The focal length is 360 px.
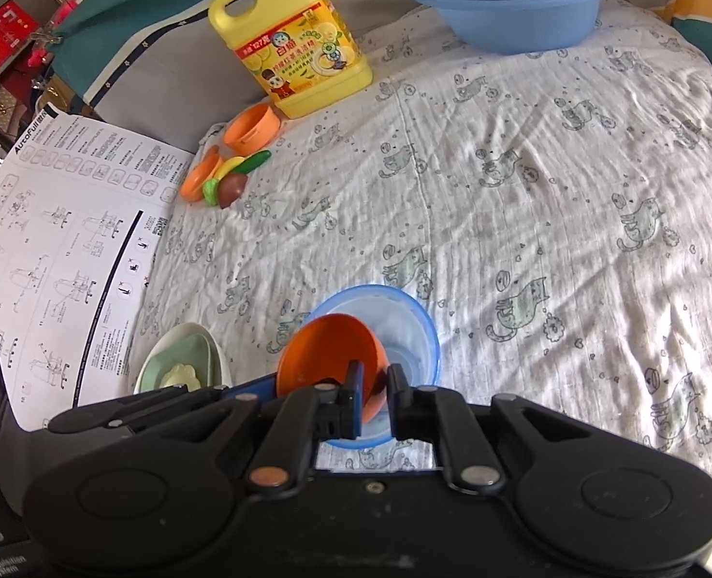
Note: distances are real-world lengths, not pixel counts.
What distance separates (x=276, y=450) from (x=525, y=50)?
45.5 cm

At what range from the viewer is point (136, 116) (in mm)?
647

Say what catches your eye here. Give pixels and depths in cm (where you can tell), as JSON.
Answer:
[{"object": "printed sheet", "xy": [55, 236]}, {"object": "blue-rimmed bowl", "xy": [410, 332]}, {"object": "orange bowl", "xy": [328, 356], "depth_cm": 17.4}]

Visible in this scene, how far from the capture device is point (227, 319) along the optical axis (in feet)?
1.18

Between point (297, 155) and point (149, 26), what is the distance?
0.47m

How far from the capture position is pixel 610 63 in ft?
0.86

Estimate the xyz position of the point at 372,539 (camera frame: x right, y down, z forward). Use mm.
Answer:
(2, 36, 43)

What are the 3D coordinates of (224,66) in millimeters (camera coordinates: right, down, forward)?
(-254, -415, 549)

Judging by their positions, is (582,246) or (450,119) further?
(450,119)

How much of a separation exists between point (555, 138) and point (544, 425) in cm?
28.3

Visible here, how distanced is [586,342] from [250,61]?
498mm

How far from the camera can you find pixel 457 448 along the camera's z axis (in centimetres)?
6.4

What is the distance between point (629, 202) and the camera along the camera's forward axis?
0.20 m

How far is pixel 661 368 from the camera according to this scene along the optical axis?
15.2 centimetres

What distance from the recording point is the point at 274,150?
1.554ft

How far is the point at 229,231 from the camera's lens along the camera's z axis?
0.43 m

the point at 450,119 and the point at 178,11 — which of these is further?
the point at 178,11

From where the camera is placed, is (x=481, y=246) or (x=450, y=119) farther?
(x=450, y=119)
